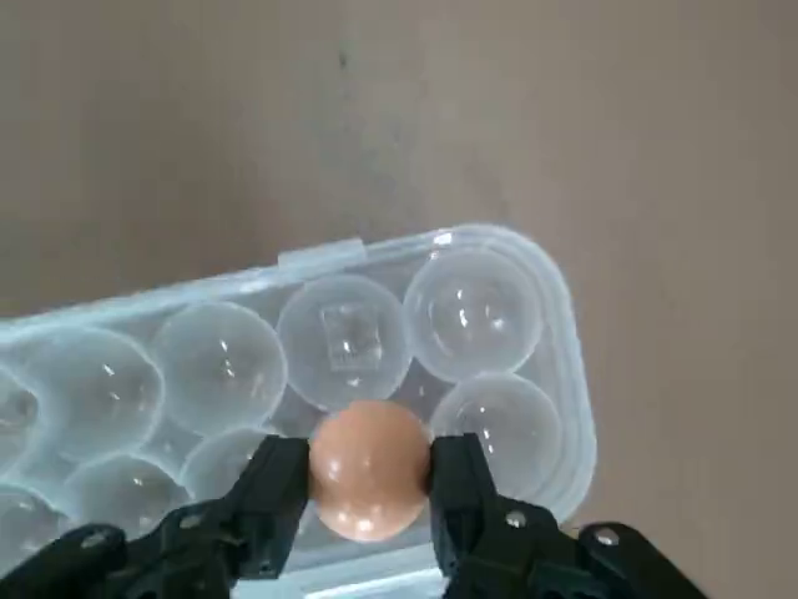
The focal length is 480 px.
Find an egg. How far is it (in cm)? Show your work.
Position in the image: (368, 482)
Endpoints: (370, 401), (370, 540)
Apparent size = 540 - 401 = 139 px
Real size ~ 3.6 cm
Depth = focal length * real size / apparent size = 480 * 3.6 / 139 = 12.4 cm
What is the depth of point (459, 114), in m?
0.200
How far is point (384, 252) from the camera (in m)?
0.169
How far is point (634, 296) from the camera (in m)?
0.203
